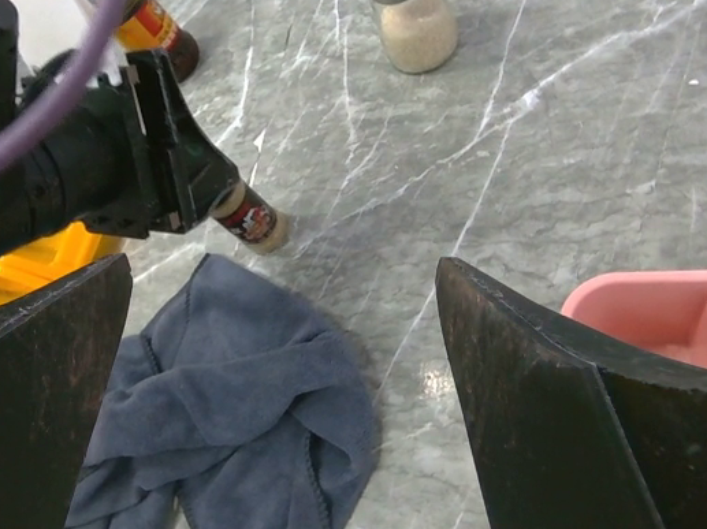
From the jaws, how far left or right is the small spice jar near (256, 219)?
2.8 cm left.
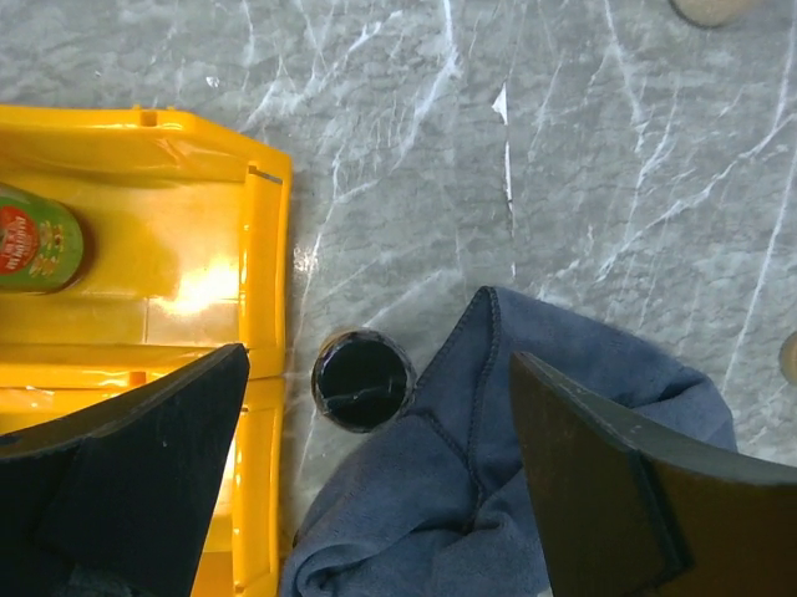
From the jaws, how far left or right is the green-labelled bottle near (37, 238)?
16.0 cm left.
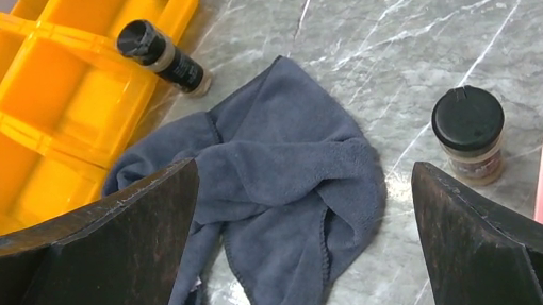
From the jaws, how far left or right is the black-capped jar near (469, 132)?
9.3 cm right.
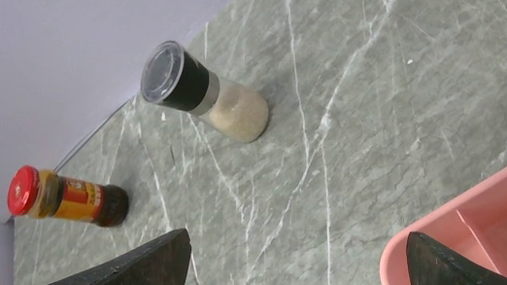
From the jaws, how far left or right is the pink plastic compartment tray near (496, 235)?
14.6 cm right.
